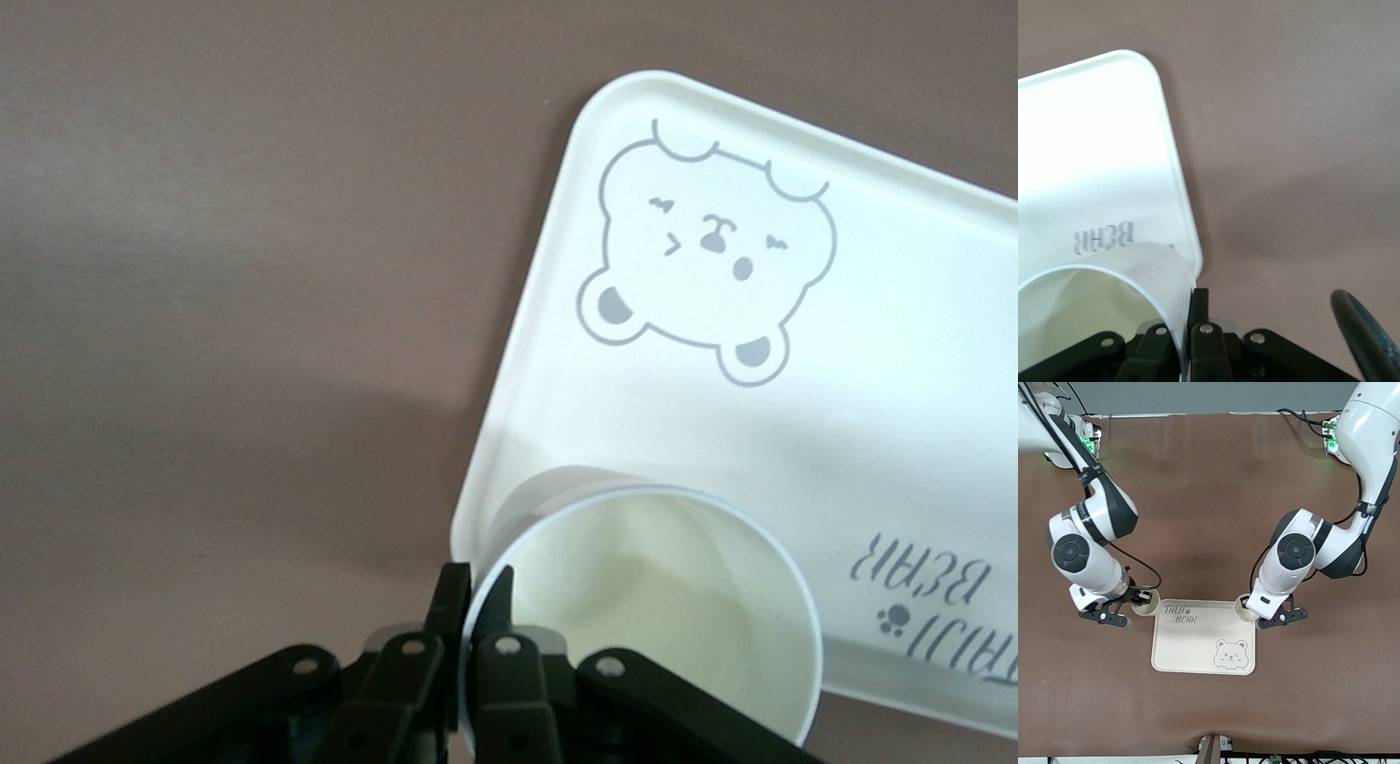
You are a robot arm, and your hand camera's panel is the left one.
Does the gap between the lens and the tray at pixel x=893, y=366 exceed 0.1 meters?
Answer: Yes.
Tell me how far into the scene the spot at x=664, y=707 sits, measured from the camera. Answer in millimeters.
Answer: 99 millimeters.
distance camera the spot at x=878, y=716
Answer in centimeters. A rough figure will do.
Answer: 29 centimeters.
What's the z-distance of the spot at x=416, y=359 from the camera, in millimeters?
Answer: 248 millimeters.
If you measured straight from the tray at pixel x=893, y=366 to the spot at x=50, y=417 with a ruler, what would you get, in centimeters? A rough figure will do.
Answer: 35 centimeters.
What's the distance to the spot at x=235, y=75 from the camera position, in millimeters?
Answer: 229 millimeters.
